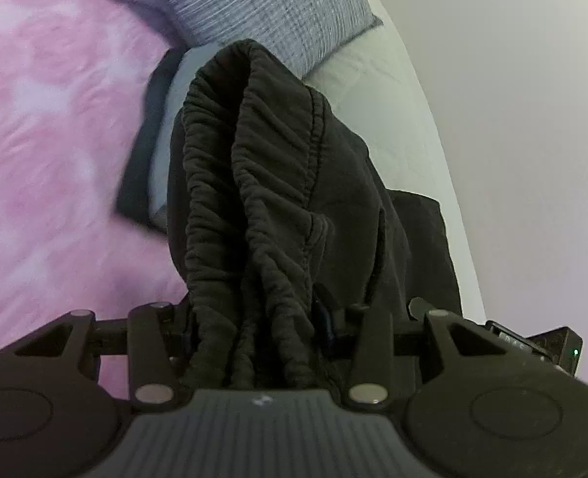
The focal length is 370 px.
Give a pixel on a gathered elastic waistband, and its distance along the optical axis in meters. x=254, y=193, 0.120 m
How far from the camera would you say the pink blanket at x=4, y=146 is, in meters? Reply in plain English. Maybe 0.282 m.
